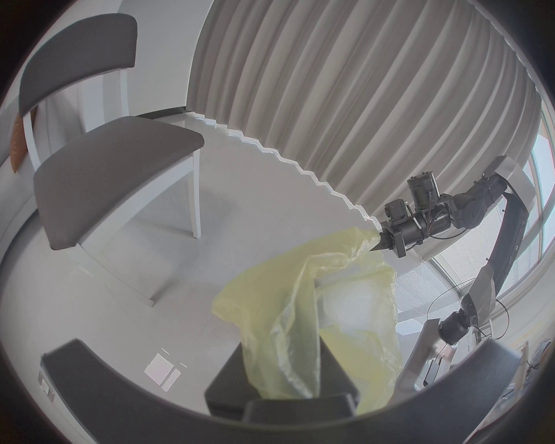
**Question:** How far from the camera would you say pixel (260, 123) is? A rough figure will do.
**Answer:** Maybe 131 cm.

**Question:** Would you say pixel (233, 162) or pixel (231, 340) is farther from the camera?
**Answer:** It would be pixel (233, 162).

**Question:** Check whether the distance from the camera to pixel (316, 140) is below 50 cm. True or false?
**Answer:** false

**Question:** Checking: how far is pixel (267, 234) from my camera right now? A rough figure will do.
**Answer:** Its depth is about 78 cm.

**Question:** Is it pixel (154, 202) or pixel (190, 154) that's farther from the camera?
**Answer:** pixel (154, 202)

